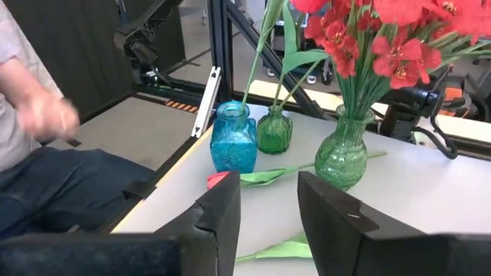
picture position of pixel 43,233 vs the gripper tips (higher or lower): lower
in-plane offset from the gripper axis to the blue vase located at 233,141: left by 2.9 cm / down by 6.8 cm
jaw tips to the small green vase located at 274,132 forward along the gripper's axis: 32.0 cm
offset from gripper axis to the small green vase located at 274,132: right by 3.7 cm / down by 8.7 cm
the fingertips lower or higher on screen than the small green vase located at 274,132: lower
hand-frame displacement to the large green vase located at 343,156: right by 12.6 cm / down by 9.1 cm / forward by 22.4 cm
